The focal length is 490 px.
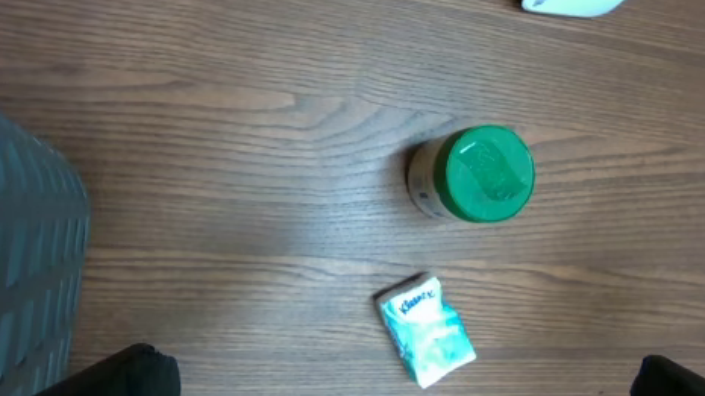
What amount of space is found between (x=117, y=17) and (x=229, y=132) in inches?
4.27

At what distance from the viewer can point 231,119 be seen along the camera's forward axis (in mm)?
372

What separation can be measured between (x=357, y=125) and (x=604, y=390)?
12.93 inches

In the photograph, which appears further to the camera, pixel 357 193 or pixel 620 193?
pixel 620 193

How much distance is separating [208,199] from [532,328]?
28.8 cm

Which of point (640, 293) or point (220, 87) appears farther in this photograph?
point (640, 293)

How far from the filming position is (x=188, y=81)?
36.7 centimetres

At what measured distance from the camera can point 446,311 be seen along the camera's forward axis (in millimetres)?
368

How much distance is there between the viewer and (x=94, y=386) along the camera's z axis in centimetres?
7.8

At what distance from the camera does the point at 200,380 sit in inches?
14.43

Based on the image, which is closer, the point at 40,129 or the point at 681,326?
the point at 40,129

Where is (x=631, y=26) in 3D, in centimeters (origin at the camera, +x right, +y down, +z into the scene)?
(26.2, -16.1, 43.8)

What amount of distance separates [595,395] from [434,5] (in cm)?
37.3

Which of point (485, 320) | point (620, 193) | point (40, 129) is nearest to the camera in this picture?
point (40, 129)

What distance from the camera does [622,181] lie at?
0.435 m

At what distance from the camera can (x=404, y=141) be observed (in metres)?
0.396

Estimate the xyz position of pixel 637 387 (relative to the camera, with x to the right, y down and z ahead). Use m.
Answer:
(0.055, 0.037, 0.090)

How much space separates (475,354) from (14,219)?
307 millimetres

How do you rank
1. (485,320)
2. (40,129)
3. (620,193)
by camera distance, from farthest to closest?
1. (620,193)
2. (485,320)
3. (40,129)

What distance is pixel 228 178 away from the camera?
0.371 m

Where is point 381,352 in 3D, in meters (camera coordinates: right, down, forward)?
(0.023, 0.123, 0.391)

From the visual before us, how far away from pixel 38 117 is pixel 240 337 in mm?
204

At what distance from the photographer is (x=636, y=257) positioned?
1.433 ft
